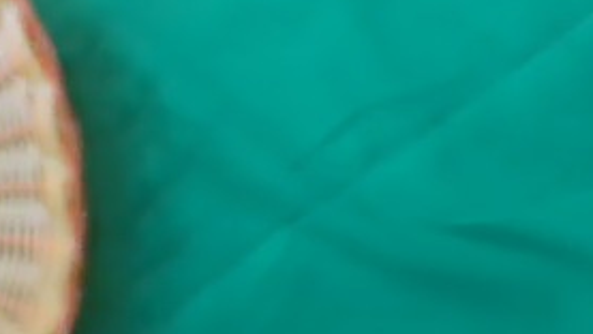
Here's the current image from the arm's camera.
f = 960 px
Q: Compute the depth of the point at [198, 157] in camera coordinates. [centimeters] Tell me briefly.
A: The camera sees the point at [198, 157] at a depth of 39.0 cm.
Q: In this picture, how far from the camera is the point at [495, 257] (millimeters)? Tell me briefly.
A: The estimated depth of the point at [495, 257] from the camera is 371 mm.
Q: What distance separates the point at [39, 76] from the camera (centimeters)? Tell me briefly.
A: The camera is separated from the point at [39, 76] by 37.8 cm.
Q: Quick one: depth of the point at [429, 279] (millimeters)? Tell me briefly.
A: Seen from the camera, the point at [429, 279] lies at a depth of 378 mm.
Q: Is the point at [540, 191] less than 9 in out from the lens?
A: no
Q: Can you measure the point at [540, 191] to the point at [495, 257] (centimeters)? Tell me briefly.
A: The distance of the point at [540, 191] from the point at [495, 257] is about 3.2 cm.
